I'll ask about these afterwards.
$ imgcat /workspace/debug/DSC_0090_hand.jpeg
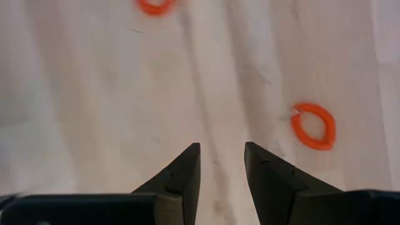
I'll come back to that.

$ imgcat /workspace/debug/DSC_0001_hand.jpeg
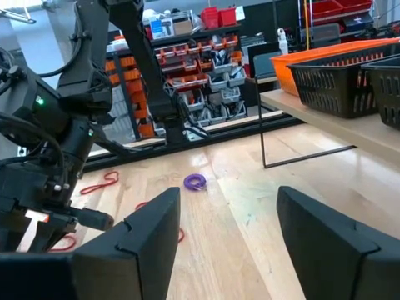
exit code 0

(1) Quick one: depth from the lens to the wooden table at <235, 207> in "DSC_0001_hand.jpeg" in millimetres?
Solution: 422
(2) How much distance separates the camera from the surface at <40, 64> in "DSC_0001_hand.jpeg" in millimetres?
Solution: 4862
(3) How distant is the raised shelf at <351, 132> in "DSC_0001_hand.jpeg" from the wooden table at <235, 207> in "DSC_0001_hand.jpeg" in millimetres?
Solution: 224
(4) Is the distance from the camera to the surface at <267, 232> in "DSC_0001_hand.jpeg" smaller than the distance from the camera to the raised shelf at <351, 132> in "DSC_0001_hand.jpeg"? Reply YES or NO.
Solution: NO
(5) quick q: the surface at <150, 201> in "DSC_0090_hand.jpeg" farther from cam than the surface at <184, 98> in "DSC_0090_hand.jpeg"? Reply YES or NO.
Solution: NO
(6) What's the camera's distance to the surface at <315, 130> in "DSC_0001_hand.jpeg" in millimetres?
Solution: 675
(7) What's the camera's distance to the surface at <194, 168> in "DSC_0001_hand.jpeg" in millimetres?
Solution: 596
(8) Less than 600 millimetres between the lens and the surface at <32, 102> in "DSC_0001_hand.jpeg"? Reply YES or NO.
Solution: YES
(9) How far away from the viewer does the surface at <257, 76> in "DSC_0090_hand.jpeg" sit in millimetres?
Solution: 228
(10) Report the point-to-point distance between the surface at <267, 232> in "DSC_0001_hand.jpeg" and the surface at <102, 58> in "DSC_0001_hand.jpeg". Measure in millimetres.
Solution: 363
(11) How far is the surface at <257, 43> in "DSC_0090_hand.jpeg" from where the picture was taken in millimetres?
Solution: 222
